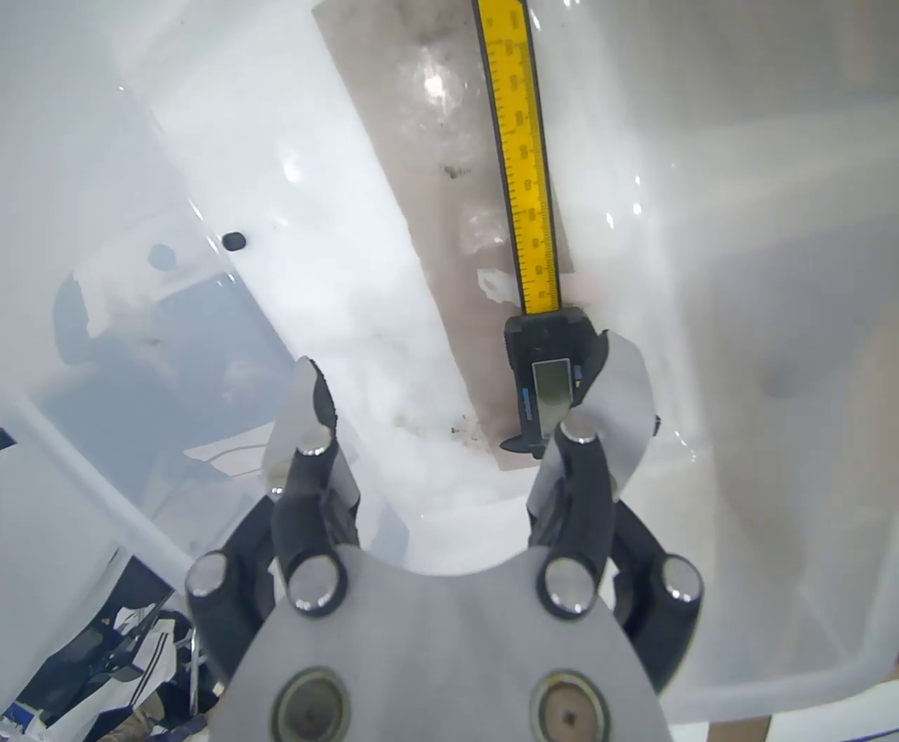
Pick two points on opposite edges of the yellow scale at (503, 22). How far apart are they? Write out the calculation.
Actual size ≈ 1.4 cm
Opposite edges: (500, 157), (544, 151)
Apparent size = √((544 − 500)² + (157 − 151)²) = 44 px
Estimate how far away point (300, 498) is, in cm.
7.3
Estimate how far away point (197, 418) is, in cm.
13.1
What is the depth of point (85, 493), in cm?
8.7
